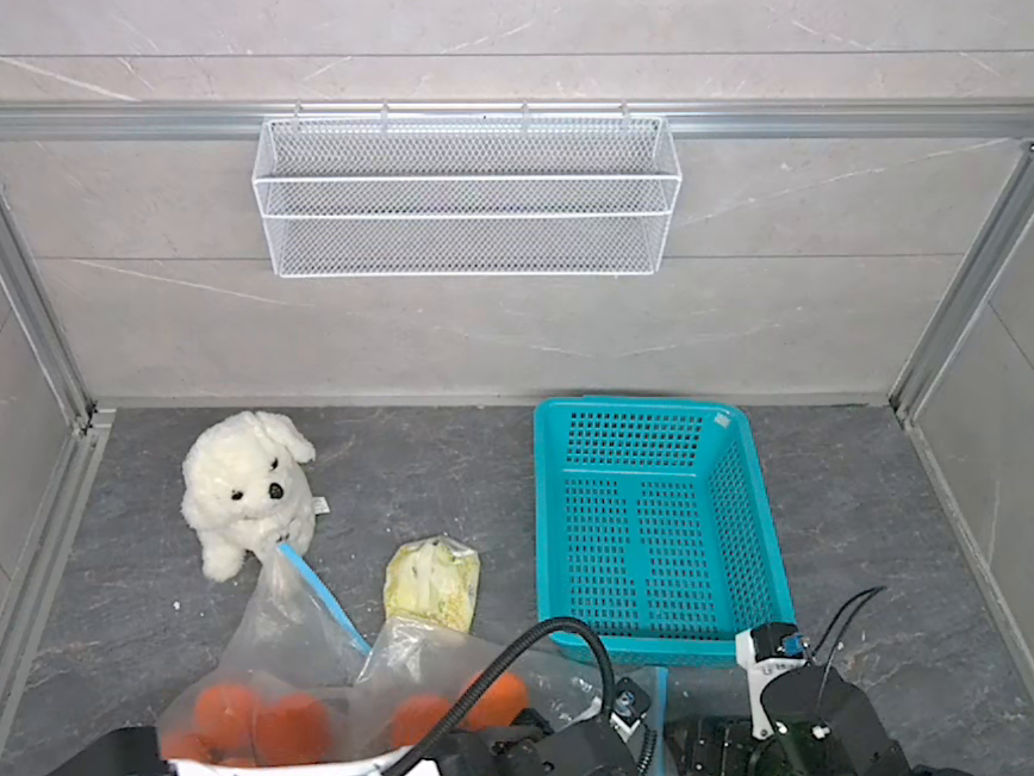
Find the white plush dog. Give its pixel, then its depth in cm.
(248, 489), 91.6 cm
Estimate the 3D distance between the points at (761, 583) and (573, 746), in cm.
43.5
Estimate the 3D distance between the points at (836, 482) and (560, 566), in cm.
40.2
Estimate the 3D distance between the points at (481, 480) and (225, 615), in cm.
36.7
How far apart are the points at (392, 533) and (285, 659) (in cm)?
20.9
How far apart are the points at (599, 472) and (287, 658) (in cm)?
46.3
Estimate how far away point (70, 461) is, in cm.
123.4
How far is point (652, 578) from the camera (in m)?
1.038
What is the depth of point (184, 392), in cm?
125.6
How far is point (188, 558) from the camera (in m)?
1.067
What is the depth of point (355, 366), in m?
1.230
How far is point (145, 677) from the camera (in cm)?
96.8
